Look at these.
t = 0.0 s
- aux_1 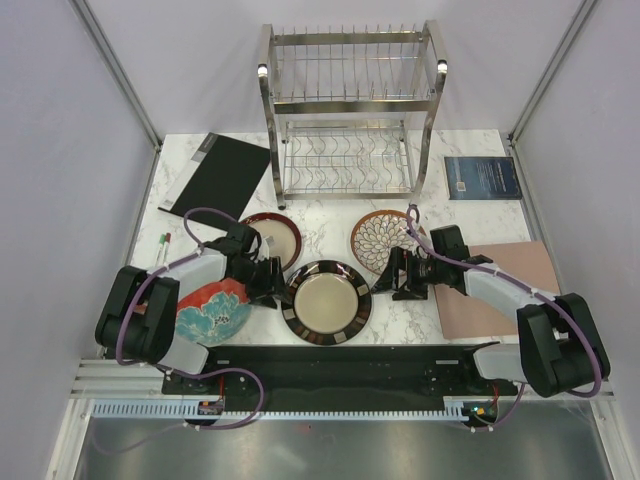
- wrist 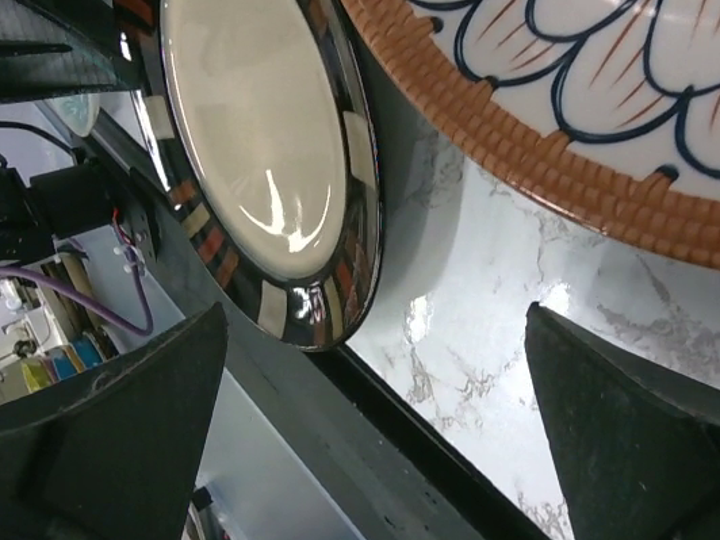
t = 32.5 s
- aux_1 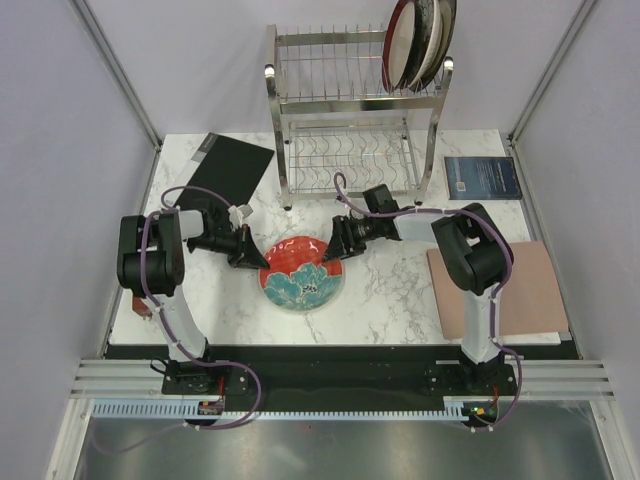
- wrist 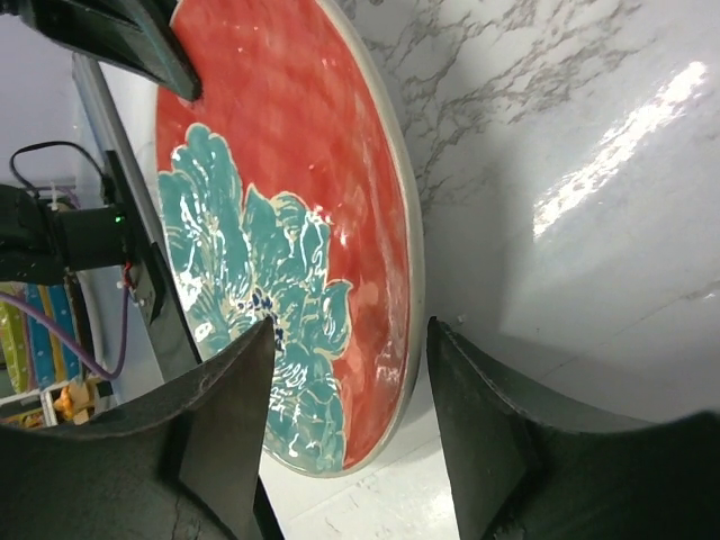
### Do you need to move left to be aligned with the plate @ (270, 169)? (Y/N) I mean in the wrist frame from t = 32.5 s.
Y

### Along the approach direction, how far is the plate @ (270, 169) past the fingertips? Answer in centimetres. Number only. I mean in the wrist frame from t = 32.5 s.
8.2

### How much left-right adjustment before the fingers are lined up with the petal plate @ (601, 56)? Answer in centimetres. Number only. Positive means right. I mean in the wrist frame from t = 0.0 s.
4.6

